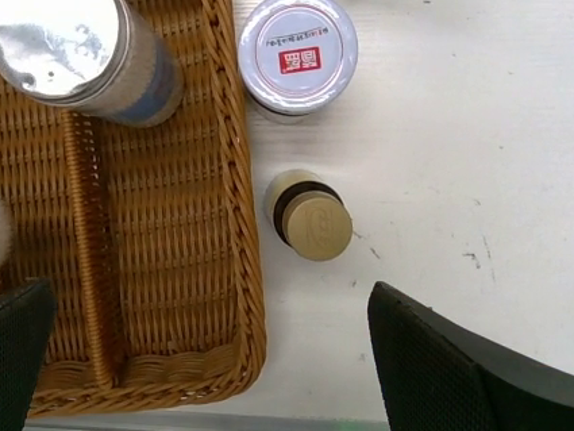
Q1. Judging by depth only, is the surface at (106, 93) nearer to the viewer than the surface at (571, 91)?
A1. Yes.

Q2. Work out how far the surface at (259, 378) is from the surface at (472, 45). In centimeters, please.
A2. 27.5 cm.

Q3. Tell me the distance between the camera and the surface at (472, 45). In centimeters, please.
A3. 37.0 cm.

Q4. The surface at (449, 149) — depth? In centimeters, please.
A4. 37.6 cm.

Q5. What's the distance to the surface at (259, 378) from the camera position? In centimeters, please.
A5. 38.8 cm.

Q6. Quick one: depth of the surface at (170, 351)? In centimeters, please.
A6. 37.5 cm.

